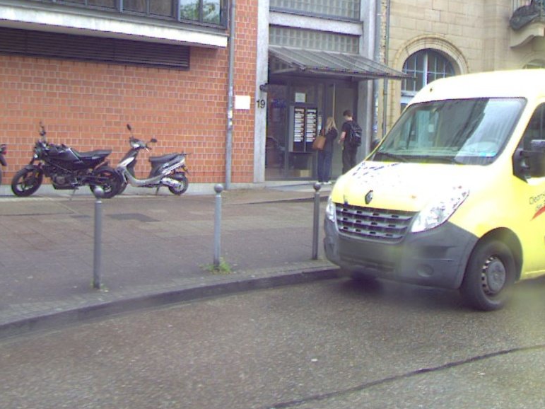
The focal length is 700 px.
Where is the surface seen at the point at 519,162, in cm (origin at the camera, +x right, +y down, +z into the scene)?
(244, -41, 712)

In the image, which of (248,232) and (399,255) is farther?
(248,232)

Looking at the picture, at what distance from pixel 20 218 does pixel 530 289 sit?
6.56 meters

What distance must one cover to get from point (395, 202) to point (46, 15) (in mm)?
8104

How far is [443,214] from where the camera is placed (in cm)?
681

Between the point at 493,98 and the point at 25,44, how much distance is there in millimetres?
8737

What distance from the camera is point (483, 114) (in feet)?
29.2

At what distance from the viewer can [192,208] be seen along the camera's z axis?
11392 millimetres

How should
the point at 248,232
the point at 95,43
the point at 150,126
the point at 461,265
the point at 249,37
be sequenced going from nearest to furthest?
the point at 461,265, the point at 248,232, the point at 95,43, the point at 150,126, the point at 249,37

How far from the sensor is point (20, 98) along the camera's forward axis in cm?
1292

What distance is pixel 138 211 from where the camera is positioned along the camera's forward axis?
35.8 feet

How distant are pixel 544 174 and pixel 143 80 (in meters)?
9.12

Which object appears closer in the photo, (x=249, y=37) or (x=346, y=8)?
(x=249, y=37)

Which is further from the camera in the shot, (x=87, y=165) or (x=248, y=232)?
(x=87, y=165)

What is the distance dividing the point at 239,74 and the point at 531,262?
9553 millimetres

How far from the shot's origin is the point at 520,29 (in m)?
19.9

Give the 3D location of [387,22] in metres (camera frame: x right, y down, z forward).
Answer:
(2.97, -4.56, 18.17)

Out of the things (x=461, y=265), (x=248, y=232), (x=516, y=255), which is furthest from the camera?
(x=248, y=232)

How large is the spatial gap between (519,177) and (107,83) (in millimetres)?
9133

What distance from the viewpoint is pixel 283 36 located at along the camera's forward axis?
55.1 feet

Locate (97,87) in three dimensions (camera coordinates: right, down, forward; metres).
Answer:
(-3.55, -2.29, 13.80)

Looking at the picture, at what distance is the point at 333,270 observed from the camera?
24.1 ft

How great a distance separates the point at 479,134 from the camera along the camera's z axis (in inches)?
286
